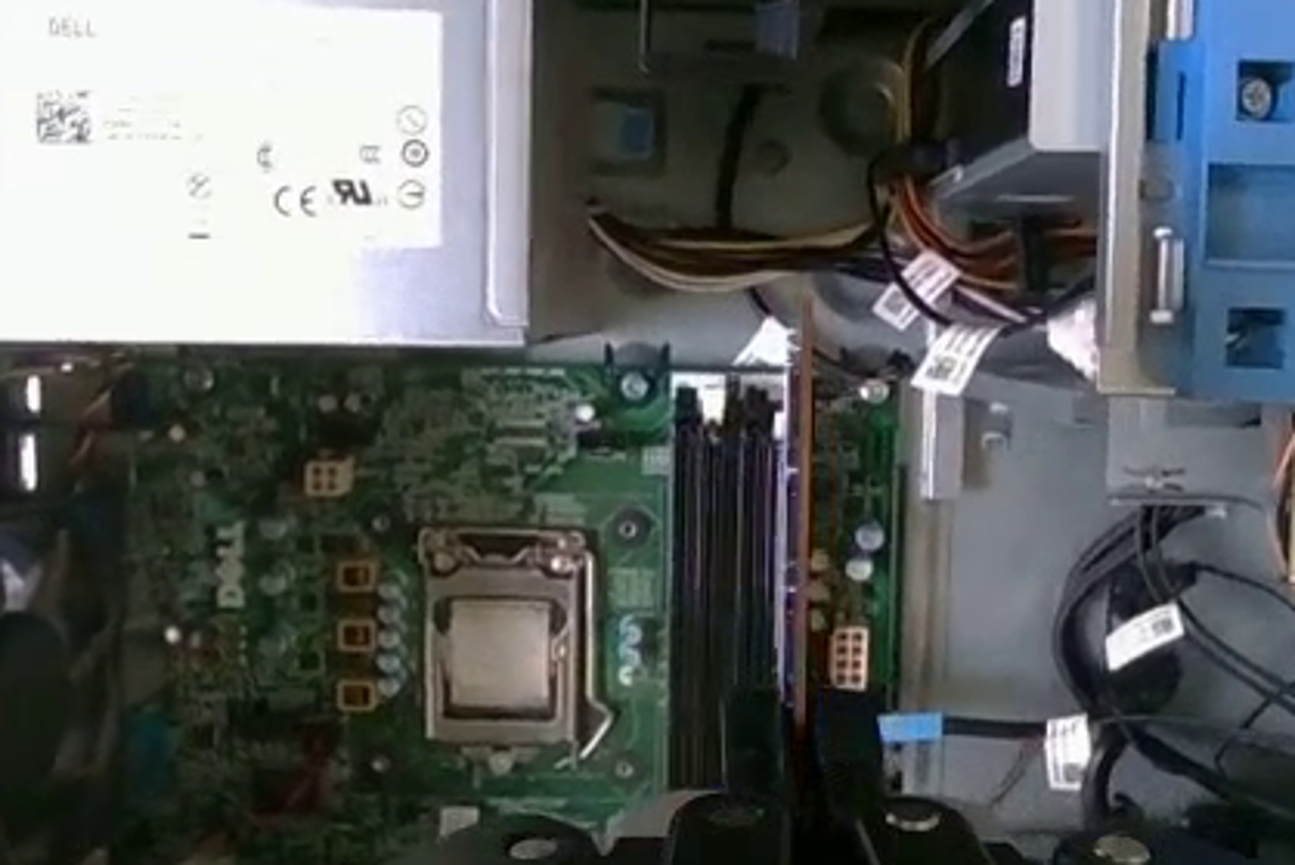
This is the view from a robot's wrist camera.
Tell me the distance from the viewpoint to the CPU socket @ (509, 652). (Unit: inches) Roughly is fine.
15 in
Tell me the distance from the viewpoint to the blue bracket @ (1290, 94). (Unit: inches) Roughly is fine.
8 in
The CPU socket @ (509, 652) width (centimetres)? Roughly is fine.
5 cm
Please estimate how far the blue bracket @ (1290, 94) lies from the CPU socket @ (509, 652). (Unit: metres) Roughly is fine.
0.26 m
